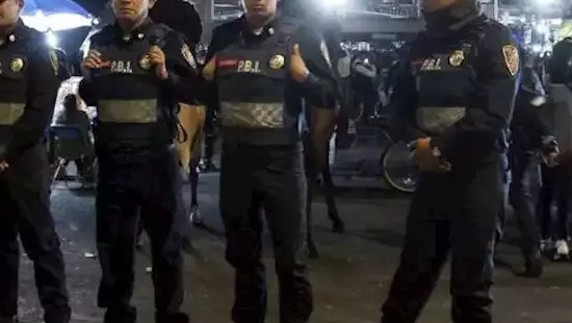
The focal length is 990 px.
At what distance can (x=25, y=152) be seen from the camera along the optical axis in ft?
17.3

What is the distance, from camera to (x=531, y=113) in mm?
8293

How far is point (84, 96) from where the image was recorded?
17.4ft

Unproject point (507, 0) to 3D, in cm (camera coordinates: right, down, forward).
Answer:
(959, -704, 4408)

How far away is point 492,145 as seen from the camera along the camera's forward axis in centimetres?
450

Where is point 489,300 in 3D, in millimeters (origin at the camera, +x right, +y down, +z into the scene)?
(911, 622, 4659)

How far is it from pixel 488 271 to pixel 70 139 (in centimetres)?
653

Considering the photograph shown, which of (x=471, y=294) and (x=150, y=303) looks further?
(x=150, y=303)

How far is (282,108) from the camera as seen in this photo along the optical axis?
4.83m

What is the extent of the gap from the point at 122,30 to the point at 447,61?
1.69m

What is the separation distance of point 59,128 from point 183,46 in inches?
217

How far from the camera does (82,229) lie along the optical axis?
9.61 meters

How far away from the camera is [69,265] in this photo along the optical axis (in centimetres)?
803

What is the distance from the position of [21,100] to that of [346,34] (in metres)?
30.8

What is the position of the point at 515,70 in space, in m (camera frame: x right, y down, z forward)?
(1.00, -0.40, 4.47)

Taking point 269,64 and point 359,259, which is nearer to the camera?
point 269,64

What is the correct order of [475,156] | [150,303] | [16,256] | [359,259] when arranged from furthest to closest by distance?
1. [359,259]
2. [150,303]
3. [16,256]
4. [475,156]

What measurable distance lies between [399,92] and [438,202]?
0.57 metres

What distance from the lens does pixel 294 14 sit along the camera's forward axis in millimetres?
5750

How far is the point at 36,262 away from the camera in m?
5.34

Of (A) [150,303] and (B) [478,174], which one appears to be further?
(A) [150,303]

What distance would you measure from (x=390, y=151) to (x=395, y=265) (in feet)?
16.5

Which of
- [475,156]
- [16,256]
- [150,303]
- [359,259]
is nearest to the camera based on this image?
[475,156]
